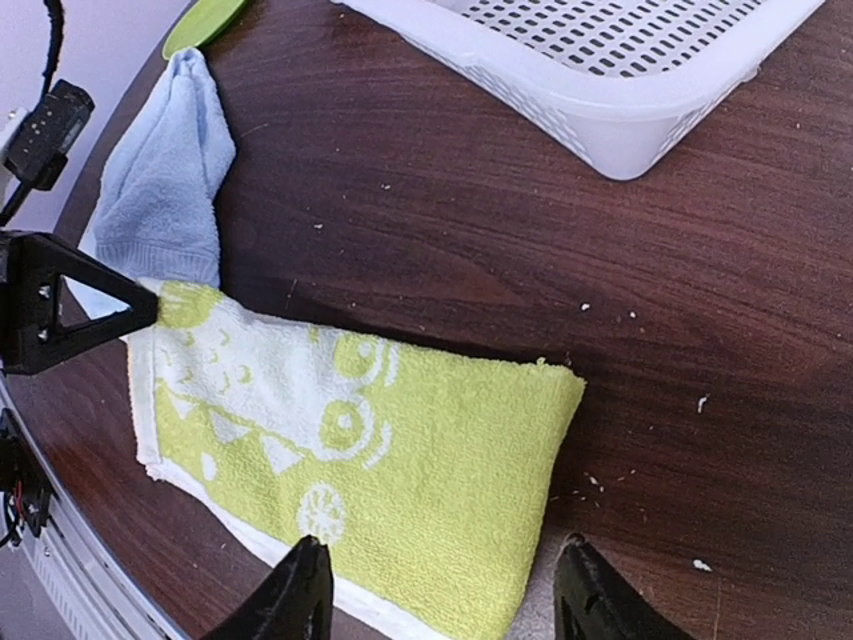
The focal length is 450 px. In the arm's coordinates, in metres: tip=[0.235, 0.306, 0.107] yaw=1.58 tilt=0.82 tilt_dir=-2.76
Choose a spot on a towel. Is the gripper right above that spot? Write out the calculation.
Towel: at (404, 454)
Going straight down, the gripper lands at: (512, 521)
Offset right in the picture ≈ -0.047 m
Offset up in the picture ≈ 0.028 m
Picture right, in the arm's axes = (cos(yaw), sin(yaw)) = (cos(1.58), sin(1.58)) = (-0.009, 1.000)
Picture up, in the arm's axes = (-sin(yaw), cos(yaw)) = (-1.000, -0.009)
Move = offset right × picture right + offset up × picture up = -0.047 × (-0.009, 1.000) + 0.028 × (-1.000, -0.009) = (-0.028, -0.047) m
New position = tip + move = (0.235, 0.306) + (-0.028, -0.047) = (0.207, 0.259) m
Length of the move = √((-0.028)² + (-0.047)²) = 0.055 m
Lined up (within 0.02 m)? 0.055 ≥ 0.02, so no
